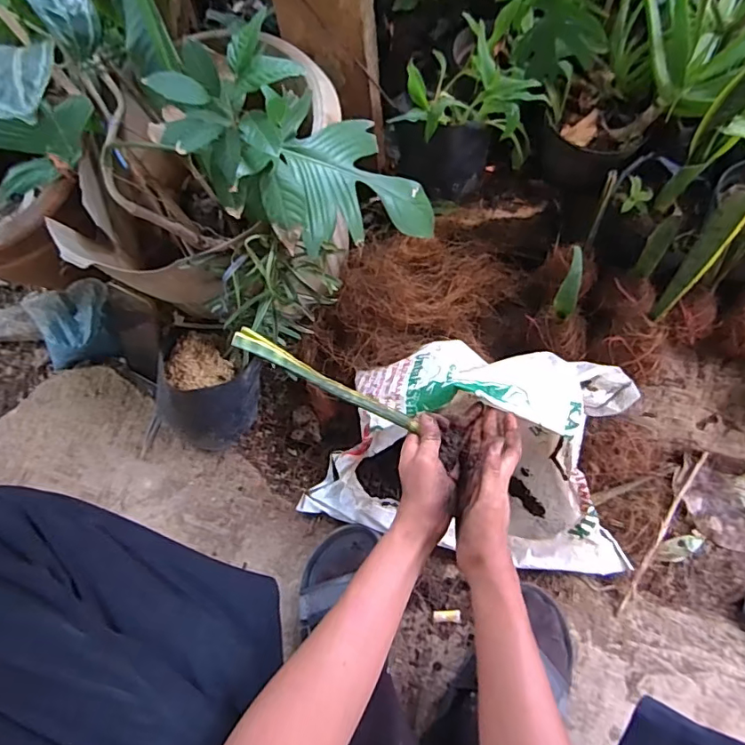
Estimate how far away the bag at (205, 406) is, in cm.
70.0
